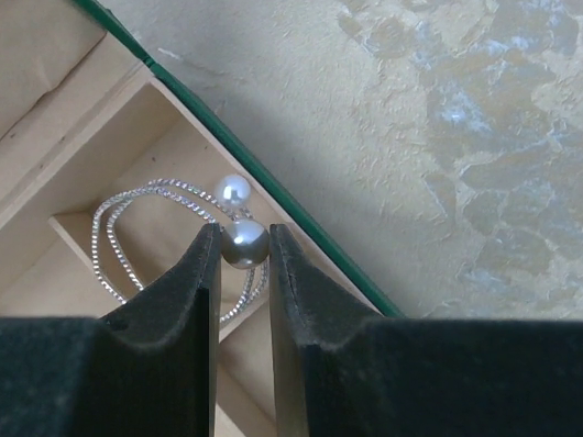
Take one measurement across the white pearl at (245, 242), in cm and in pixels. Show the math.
True size ~ 1.5 cm
Edge pixels: (245, 219), (245, 268)
Apparent size = 268 - 219 = 49 px
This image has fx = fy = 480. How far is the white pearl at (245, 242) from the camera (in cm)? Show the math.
Depth = focal length * true size / apparent size = 480 * 1.5 / 49 = 14.7 cm
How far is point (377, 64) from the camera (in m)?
0.21
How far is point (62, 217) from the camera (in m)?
0.19
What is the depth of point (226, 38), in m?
0.22
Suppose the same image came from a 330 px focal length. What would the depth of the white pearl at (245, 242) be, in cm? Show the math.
Depth = focal length * true size / apparent size = 330 * 1.5 / 49 = 10.1 cm
